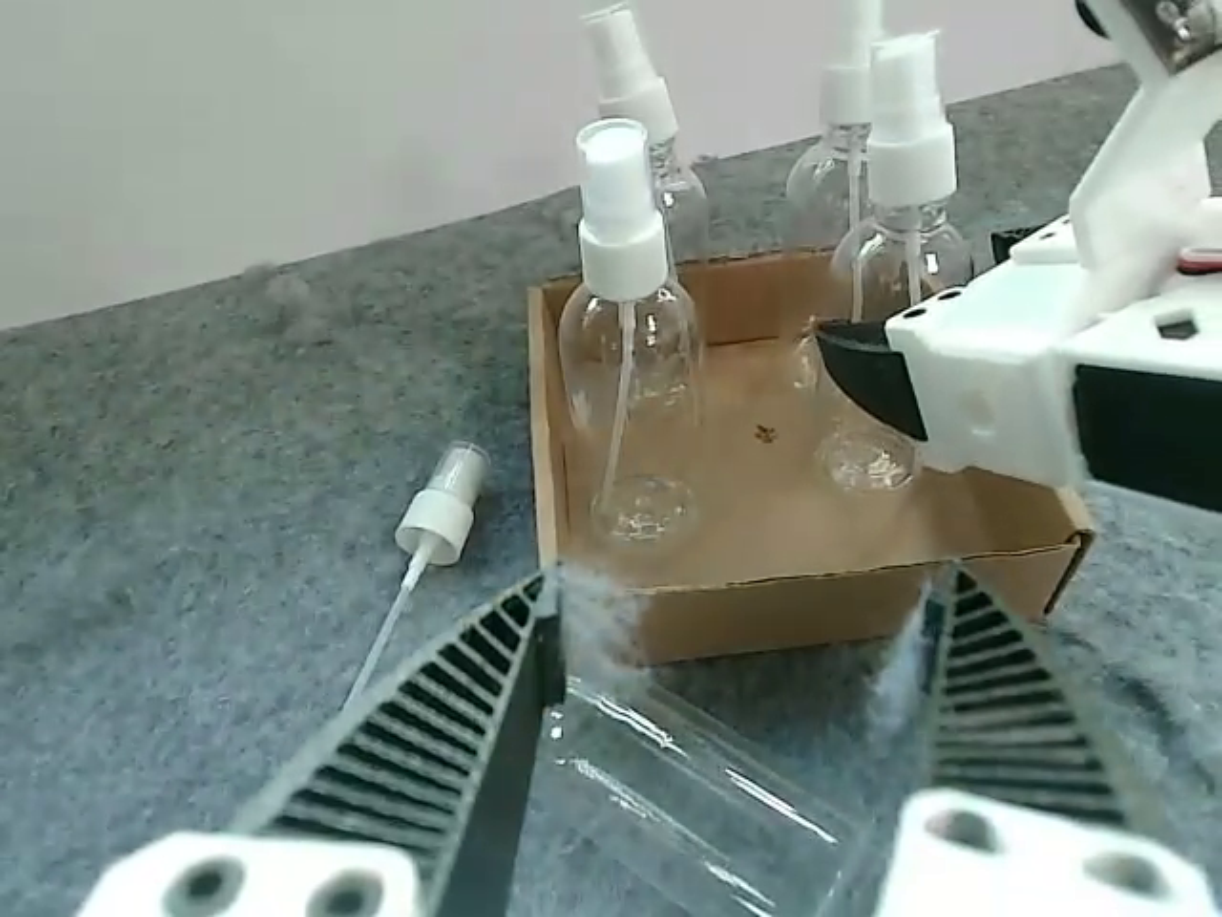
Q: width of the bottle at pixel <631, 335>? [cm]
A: I'd say 3.9cm.
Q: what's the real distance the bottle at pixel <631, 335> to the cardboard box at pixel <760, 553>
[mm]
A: They're about 97mm apart.
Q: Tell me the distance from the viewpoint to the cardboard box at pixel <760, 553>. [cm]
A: The cardboard box at pixel <760, 553> sits about 28.7cm away.
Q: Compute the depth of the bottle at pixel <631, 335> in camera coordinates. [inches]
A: Approximately 9.1in.
